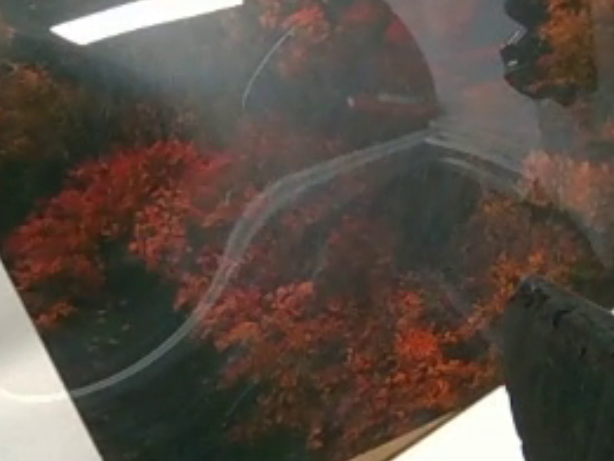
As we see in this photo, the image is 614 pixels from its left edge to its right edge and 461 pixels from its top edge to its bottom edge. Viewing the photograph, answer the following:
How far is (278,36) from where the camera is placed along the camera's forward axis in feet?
0.627

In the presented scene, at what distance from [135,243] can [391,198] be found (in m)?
0.057

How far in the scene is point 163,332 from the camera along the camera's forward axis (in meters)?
0.199

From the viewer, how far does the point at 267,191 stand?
20.0cm

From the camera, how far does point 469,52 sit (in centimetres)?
21.4

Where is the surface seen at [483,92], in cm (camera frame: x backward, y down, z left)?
(-21.9, -3.0, -3.7)

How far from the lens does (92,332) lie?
0.192m

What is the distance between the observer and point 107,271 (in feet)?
0.620

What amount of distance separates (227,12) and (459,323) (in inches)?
3.70

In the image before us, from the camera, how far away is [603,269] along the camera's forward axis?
0.834 ft

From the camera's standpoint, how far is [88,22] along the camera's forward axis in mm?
172

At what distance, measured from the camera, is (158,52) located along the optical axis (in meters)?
0.180

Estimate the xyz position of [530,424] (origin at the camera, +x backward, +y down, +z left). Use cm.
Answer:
(-14.2, 2.6, -3.0)

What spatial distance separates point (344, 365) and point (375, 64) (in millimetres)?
66

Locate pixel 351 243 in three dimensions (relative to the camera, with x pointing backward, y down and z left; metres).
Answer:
(-0.214, 0.002, -0.009)
